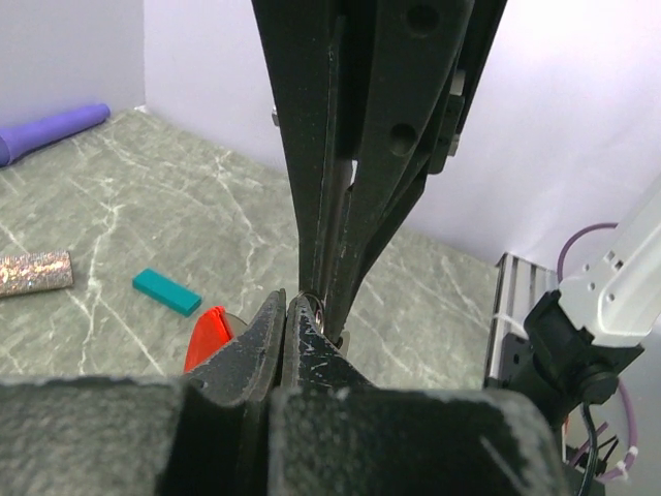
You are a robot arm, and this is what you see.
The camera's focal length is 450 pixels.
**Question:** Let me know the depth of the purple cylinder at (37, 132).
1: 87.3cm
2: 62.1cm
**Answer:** 2: 62.1cm

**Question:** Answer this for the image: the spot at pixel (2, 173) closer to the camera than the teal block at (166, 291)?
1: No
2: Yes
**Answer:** 1: No

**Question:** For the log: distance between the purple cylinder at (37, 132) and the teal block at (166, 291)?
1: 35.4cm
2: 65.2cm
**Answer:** 1: 35.4cm

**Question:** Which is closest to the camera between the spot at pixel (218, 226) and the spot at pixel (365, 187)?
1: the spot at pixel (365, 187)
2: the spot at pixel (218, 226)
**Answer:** 1: the spot at pixel (365, 187)

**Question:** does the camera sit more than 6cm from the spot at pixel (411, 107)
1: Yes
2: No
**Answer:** 1: Yes

